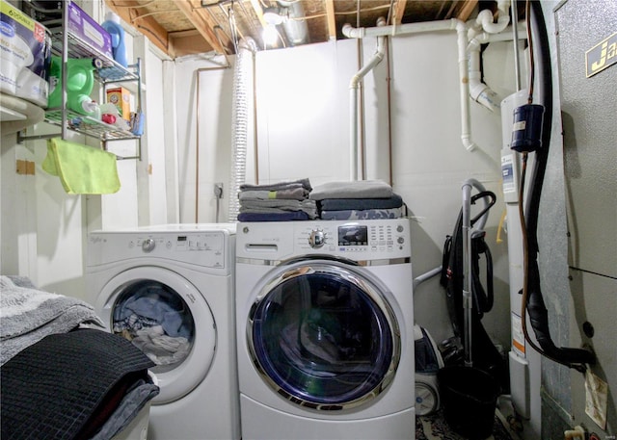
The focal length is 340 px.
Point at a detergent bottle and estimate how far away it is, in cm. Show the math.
Position in the image: (73, 84)
Opposite edges: (70, 58), (74, 111)
Size in pixels = √((74 − 70)² + (111 − 58)²) = 53 px
Actual size ≈ 22.5 cm
Depth = focal length × actual size / size in pixels = 340 × 22.5 / 53 = 144.3 cm
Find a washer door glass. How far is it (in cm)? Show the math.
Position in the image: (325, 334)
Opposite edges: (267, 284), (385, 386)
Size in pixels = √((385 − 267)² + (386 − 284)²) = 156 px
Actual size ≈ 63.2 cm
Depth = focal length × actual size / size in pixels = 340 × 63.2 / 156 = 137.7 cm
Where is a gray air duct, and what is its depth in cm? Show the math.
Position in the image: (239, 121)
Opposite edges: (233, 220), (245, 38)
Size in pixels = √((245 − 233)² + (220 − 38)²) = 182 px
Actual size ≈ 116.7 cm
Depth = focal length × actual size / size in pixels = 340 × 116.7 / 182 = 218.0 cm
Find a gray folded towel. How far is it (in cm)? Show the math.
Position in the image: (352, 190)
Opposite edges: (308, 194), (391, 188)
Size in pixels = √((391 − 308)² + (194 − 188)²) = 83 px
Actual size ≈ 34.5 cm
Depth = focal length × actual size / size in pixels = 340 × 34.5 / 83 = 141.3 cm
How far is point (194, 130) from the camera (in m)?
2.382
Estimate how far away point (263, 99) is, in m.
2.290
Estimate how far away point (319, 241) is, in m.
1.325
